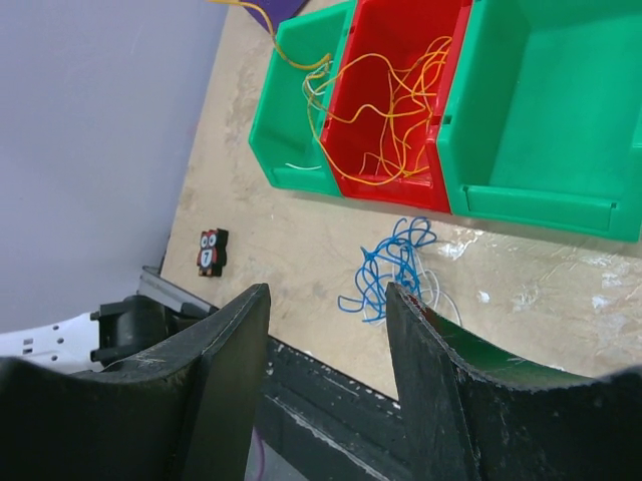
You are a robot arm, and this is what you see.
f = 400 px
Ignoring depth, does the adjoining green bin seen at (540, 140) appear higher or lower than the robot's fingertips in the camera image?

Higher.

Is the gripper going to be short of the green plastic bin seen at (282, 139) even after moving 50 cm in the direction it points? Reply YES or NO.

NO.

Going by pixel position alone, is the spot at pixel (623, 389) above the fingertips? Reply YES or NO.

NO.

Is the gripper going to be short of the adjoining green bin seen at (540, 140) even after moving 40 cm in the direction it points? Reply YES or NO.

NO.

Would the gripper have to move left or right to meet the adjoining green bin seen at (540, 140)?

Right.

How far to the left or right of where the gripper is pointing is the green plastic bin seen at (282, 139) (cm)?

Left: 5.4 cm.

